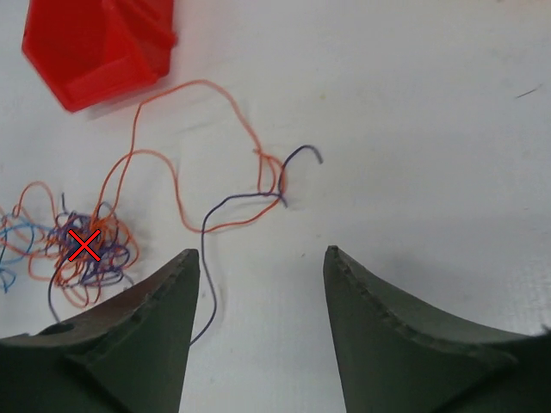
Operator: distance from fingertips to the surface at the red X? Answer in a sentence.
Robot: Measured from the fingertips, the surface at the red X is 247 mm away.
